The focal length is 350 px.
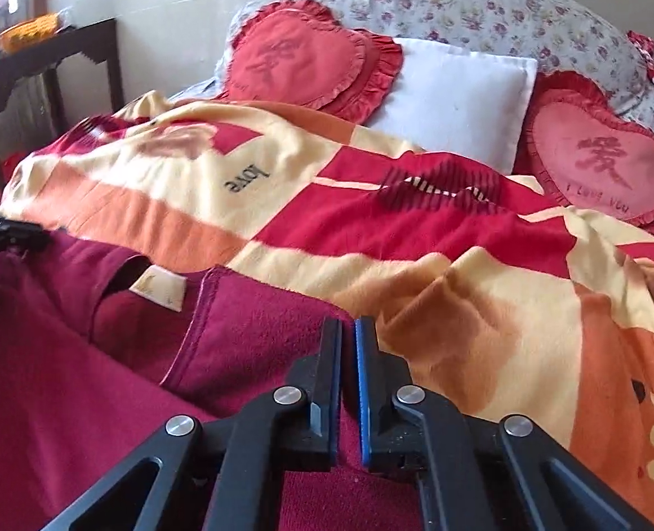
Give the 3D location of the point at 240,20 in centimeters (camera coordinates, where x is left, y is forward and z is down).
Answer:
(24.5, 73.7, -64.5)

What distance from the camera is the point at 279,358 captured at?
5.55 inches

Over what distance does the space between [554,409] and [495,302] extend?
8.7 centimetres

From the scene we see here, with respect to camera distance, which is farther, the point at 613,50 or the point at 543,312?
the point at 613,50

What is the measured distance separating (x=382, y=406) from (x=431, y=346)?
0.429ft

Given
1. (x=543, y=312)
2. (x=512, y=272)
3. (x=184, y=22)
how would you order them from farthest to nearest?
(x=184, y=22) > (x=512, y=272) > (x=543, y=312)

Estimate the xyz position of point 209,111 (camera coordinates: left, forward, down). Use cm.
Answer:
(16.5, 42.6, -20.8)

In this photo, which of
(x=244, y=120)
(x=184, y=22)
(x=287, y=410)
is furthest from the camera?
(x=184, y=22)

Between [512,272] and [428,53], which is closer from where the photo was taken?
[512,272]

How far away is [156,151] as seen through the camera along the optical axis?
360 mm

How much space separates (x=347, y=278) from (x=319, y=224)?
72mm

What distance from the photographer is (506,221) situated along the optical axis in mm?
282

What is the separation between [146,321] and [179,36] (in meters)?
1.49

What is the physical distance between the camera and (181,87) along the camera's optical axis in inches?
52.01

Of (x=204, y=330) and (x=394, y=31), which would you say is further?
(x=394, y=31)

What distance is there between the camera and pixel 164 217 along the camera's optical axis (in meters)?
0.29

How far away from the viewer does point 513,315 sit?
0.699ft

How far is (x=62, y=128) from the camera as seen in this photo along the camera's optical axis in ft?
5.65

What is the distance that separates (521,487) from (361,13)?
0.86 m

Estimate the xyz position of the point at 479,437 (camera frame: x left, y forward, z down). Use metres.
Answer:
(-0.034, 0.067, 0.041)

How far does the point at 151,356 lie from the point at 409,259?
0.617 feet

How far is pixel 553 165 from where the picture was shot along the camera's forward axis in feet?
1.78

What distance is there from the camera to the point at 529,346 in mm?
197
